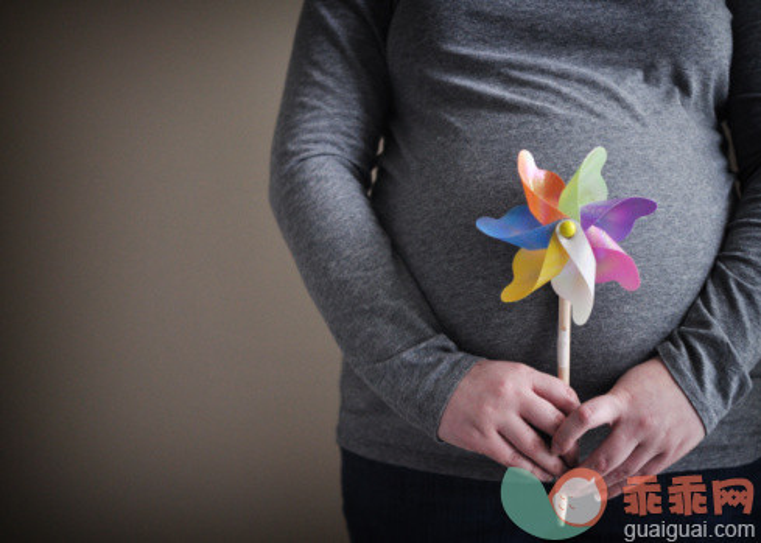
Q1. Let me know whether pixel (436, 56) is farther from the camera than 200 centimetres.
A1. No.

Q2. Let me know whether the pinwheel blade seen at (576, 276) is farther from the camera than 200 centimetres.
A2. No.

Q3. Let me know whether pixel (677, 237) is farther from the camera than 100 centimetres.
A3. No.

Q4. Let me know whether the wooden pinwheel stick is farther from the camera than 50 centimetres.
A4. Yes.

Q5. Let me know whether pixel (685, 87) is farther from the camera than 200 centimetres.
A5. No.

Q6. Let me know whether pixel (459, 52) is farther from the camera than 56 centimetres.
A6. Yes.

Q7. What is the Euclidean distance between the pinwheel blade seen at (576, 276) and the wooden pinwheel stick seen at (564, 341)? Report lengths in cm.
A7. 6.2 centimetres.

